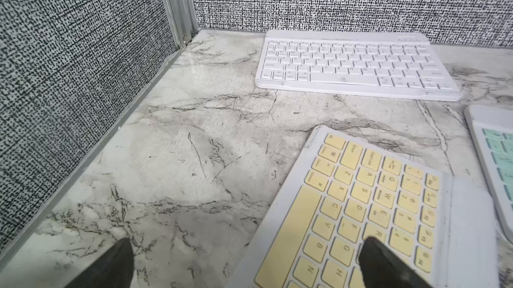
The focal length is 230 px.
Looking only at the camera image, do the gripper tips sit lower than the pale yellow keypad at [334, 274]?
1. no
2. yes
1. no
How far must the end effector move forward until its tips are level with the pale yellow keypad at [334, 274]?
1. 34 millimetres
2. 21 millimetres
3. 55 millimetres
1. 34 millimetres
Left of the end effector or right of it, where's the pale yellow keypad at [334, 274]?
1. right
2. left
1. right
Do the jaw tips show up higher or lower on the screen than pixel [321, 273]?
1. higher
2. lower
1. higher
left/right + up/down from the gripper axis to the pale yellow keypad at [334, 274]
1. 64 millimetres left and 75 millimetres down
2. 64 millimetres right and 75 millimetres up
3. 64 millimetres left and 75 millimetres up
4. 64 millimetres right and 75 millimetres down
4. 64 millimetres right and 75 millimetres down
